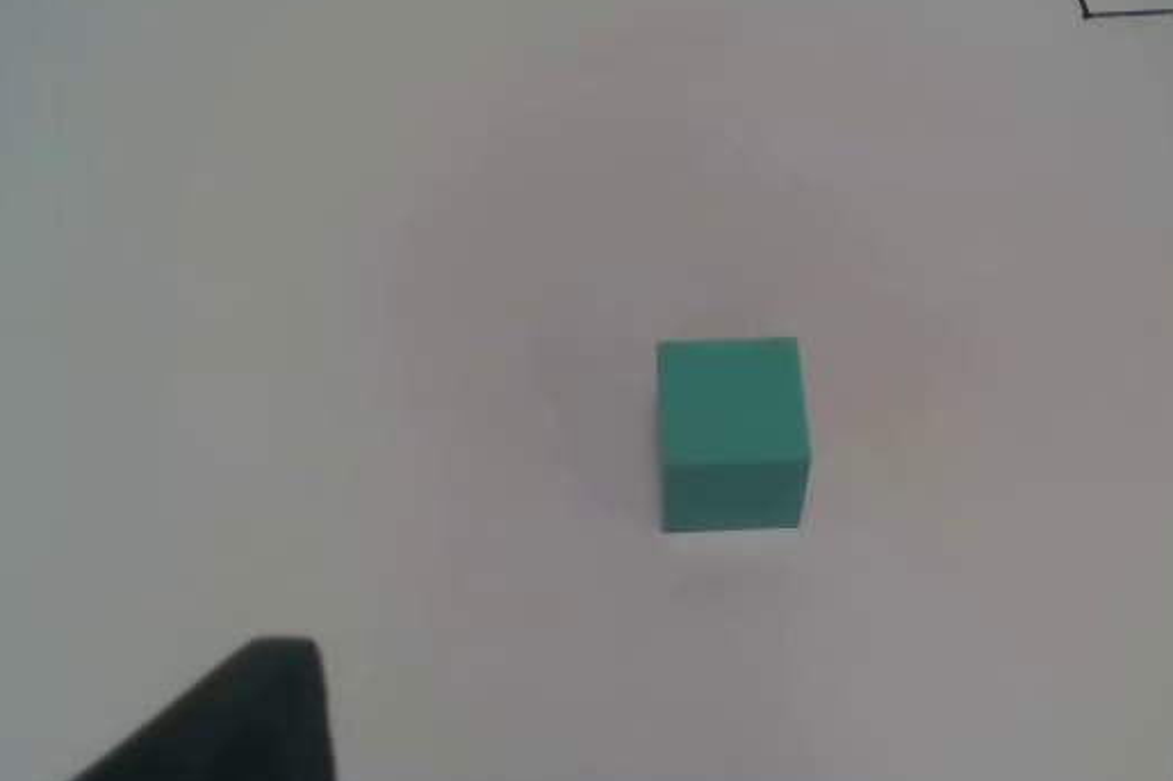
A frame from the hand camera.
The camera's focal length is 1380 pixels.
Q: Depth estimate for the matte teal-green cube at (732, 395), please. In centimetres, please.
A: It's about 33.7 centimetres away.
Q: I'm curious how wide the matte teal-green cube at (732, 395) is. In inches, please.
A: Probably around 1.4 inches.
